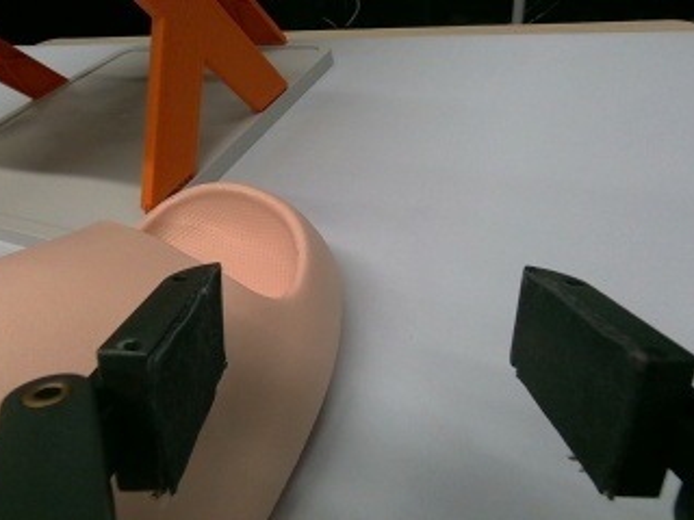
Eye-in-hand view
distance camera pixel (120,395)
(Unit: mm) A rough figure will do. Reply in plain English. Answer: That's 64 millimetres.
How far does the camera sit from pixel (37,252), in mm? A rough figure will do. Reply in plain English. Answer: Close to 127 millimetres.
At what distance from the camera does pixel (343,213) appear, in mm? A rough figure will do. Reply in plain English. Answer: Roughly 236 millimetres from the viewpoint.
